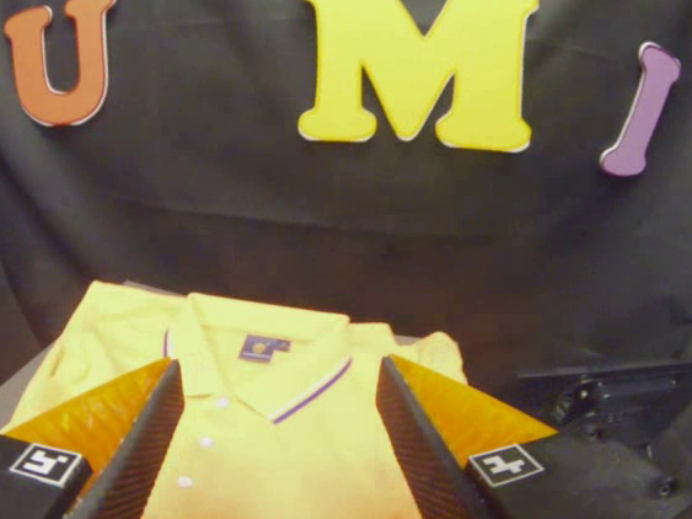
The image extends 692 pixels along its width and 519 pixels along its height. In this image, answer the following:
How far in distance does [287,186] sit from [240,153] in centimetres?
10.7

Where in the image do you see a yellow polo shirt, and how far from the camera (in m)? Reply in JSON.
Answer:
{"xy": [277, 451], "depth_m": 0.248}

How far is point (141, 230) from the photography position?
762 mm

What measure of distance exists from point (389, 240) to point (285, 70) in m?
0.385

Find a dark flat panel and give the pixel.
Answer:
[615, 396]

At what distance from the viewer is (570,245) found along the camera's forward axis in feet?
2.341

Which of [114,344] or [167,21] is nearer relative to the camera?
[114,344]

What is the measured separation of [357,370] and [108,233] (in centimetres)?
70.9

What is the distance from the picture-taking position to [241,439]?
0.253m

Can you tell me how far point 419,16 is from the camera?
0.496 m

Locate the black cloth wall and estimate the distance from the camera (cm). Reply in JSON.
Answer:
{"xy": [277, 230], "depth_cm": 73.9}

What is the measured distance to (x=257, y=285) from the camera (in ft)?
2.658

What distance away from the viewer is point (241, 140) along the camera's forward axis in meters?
0.647

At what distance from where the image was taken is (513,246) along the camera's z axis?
28.50 inches

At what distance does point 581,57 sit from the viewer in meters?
0.499

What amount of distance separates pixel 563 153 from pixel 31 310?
4.515ft

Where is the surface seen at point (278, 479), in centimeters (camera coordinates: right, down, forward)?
(-3.8, 16.8, 22.7)

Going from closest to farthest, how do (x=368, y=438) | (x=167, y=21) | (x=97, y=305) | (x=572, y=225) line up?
(x=368, y=438), (x=97, y=305), (x=167, y=21), (x=572, y=225)

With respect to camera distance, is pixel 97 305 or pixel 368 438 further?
pixel 97 305

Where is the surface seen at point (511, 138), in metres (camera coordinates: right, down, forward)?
(0.276, -0.215, 0.589)
